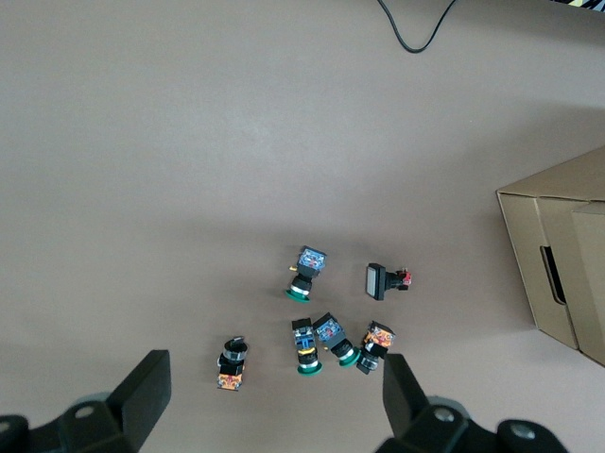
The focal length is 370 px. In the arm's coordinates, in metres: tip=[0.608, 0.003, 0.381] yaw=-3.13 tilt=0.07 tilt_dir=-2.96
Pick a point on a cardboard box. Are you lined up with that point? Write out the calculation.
Cardboard box: pixel (553, 209)
Spot straight below the gripper: (277, 241)
Offset right in the picture ~ 0.338 m
Offset up in the picture ~ 0.049 m
Picture right, in the arm's axes = (cos(yaw), sin(yaw)) = (cos(-3.13), sin(-3.13)) = (-1.000, -0.012)
Picture up, in the arm's axes = (-sin(yaw), cos(yaw)) = (0.012, -1.000)
Move = offset right * picture right + offset up * picture up = 0.338 * (-1.000, -0.012) + 0.049 * (0.012, -1.000) = (-0.337, -0.053) m
Goal = tip + move = (0.608, 0.003) + (-0.337, -0.053) = (0.271, -0.050) m
Length of the move = sqrt((-0.337)**2 + (-0.053)**2) = 0.341 m
Lined up (within 0.02 m)? 0.341 >= 0.02, so no
